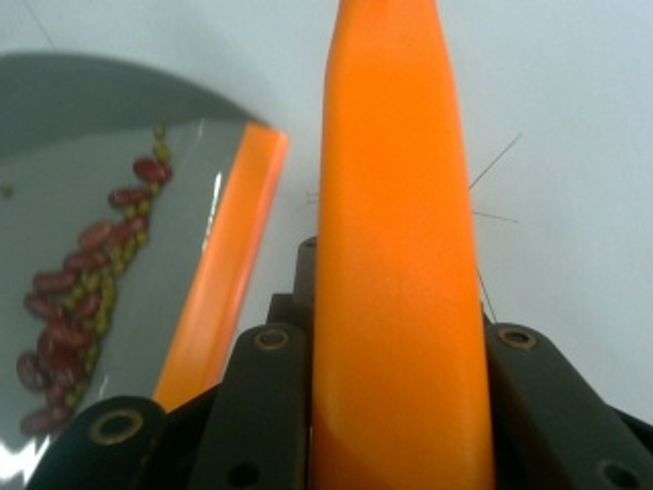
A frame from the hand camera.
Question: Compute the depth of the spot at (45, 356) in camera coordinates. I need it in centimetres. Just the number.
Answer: 15

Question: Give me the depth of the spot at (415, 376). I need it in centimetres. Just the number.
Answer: 7

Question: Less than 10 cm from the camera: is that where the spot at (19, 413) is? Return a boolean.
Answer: false

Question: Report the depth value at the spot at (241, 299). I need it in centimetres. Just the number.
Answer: 15

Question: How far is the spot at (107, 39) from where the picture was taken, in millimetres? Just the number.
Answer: 206

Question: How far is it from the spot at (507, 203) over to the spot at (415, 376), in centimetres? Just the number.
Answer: 12

